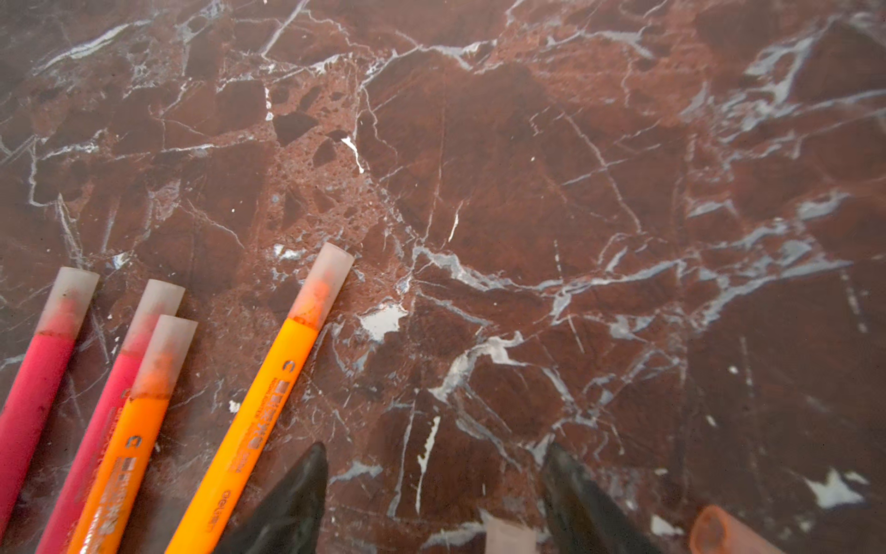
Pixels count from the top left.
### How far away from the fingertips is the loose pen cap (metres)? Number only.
0.045

